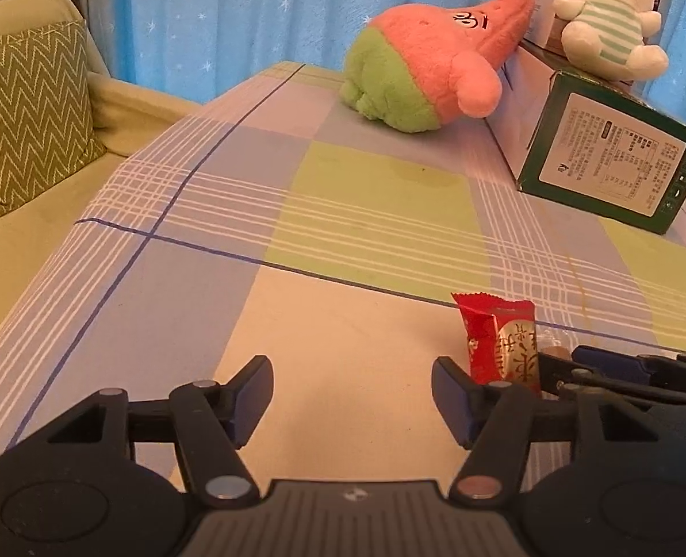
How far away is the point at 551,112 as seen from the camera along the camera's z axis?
33.1cm

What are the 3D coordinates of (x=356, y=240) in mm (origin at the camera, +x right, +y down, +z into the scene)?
(9, -25, 285)

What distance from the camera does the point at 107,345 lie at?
0.19 m

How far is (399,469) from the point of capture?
0.576ft

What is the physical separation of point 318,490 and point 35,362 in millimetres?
191

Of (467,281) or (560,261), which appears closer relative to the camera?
(467,281)

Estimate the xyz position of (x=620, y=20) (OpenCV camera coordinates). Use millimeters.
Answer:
(259, -238, 286)

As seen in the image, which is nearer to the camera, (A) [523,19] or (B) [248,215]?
(B) [248,215]

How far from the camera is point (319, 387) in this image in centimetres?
20.1

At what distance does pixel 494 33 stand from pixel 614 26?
0.480ft

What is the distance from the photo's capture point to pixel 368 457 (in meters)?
0.18

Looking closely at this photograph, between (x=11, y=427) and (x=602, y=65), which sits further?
(x=602, y=65)

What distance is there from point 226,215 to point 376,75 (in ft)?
0.75

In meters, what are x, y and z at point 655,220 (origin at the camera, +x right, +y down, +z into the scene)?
(0.340, -0.060, 0.375)

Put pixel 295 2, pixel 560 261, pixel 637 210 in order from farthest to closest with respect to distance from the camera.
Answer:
pixel 295 2 > pixel 637 210 > pixel 560 261

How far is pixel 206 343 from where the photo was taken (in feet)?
0.68

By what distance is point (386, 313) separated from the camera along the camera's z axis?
0.24 meters

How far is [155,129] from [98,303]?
824 mm

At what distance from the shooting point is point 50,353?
7.15 inches

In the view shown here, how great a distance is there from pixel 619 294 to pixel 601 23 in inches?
9.77

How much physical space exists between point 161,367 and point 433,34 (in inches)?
15.07

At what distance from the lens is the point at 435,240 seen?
0.982 ft

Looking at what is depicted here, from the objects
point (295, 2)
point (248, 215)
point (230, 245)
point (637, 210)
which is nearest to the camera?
point (230, 245)
